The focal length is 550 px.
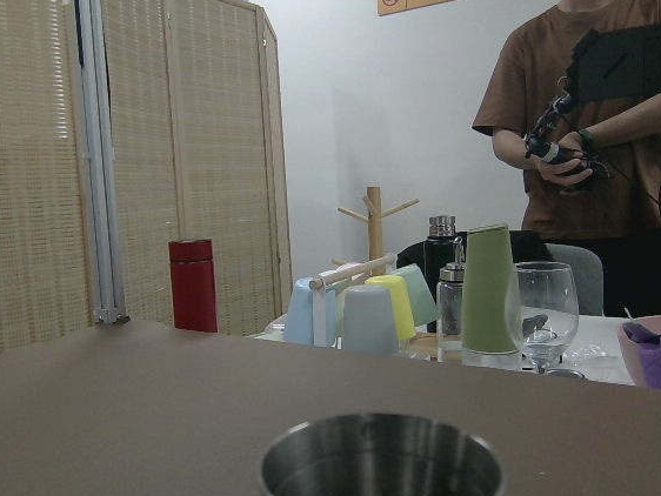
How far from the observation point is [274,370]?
575mm

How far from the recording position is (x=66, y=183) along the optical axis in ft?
4.101

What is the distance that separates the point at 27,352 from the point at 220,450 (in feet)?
1.357

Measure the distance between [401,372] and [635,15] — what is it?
4.127 ft

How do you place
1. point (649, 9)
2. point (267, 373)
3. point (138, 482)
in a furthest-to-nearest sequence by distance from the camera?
point (649, 9), point (267, 373), point (138, 482)

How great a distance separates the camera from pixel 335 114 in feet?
8.903

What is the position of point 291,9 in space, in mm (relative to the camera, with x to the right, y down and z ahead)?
(-200, -1212, 2761)

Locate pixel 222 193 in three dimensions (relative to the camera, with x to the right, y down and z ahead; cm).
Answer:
(-35.5, -18.1, 179.8)

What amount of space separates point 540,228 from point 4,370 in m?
1.286

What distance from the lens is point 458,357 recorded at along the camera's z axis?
765 mm

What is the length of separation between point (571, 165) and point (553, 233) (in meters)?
0.256

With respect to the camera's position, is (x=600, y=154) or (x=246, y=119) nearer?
(x=600, y=154)

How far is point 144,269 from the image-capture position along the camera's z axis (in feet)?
4.928

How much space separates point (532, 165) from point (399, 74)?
133.0cm

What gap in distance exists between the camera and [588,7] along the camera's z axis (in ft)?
4.549

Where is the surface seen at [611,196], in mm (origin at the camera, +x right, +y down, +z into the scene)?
(694, -127, 1355)

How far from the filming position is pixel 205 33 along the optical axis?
5.660 ft

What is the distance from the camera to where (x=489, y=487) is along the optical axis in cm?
23.3

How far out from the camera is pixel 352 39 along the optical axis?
2.628m

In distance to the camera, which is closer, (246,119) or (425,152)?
(246,119)

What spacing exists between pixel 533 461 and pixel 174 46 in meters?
1.572

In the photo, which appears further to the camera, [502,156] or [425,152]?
[425,152]

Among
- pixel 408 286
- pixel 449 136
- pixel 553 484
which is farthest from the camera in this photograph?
pixel 449 136
